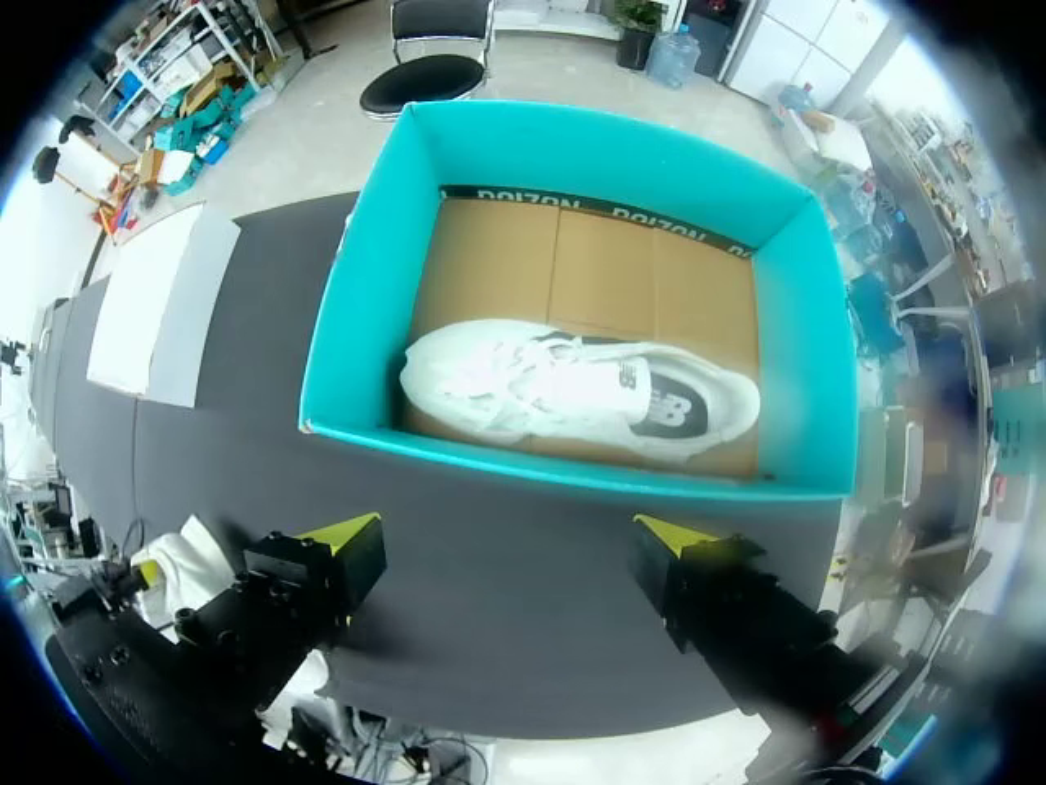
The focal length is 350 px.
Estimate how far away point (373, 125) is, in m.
0.711
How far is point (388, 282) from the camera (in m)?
0.270
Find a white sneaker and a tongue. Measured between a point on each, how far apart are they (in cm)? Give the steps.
White sneaker: pixel (502, 380), depth ≈ 24.1 cm
Tongue: pixel (615, 385), depth ≈ 22.5 cm
Difference across the image ≈ 7.6 cm
Depth difference = 24.1 - 22.5 = 1.6 cm
Straight-line distance = √(difference across the image² + depth difference²) = √(7.6² + 1.6²) = 7.8 cm
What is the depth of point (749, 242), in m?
0.313
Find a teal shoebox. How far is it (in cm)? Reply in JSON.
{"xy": [445, 148], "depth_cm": 27.2}
